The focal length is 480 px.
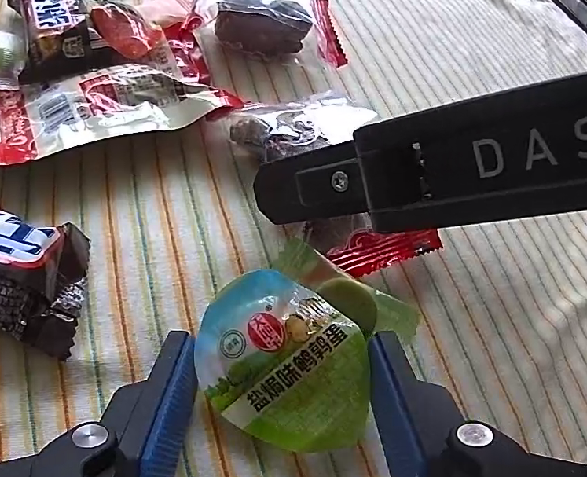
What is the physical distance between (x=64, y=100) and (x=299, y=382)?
0.398ft

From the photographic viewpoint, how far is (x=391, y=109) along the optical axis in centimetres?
22.1

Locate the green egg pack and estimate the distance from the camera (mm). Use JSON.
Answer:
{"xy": [283, 372], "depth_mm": 110}

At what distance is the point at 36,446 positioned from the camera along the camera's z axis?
0.323 ft

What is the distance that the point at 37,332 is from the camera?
0.350 ft

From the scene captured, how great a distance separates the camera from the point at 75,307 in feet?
0.382

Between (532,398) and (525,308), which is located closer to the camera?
(532,398)

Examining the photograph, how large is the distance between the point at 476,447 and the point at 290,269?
74 mm

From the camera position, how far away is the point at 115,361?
118 mm

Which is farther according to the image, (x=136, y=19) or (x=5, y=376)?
(x=136, y=19)

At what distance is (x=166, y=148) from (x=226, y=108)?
26 mm

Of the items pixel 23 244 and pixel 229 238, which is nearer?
pixel 23 244

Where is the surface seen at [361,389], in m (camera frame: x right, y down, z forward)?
(0.017, 0.037, 0.113)

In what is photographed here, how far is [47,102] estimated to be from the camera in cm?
15.1

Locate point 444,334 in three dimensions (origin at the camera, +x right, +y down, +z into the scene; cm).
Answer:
(5.0, 3.2, 15.3)

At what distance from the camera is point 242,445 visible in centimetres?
11.5

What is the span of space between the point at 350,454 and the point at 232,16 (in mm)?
172

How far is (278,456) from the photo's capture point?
0.116 m
